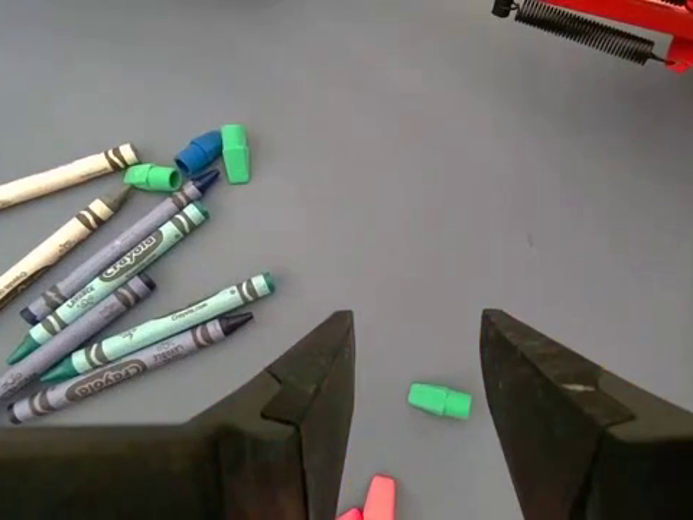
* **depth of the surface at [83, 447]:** 0.037 m
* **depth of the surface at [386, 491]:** 0.176 m
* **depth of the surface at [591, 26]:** 0.184 m
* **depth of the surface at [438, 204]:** 0.211 m
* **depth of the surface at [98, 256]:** 0.189 m
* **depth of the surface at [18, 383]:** 0.175 m
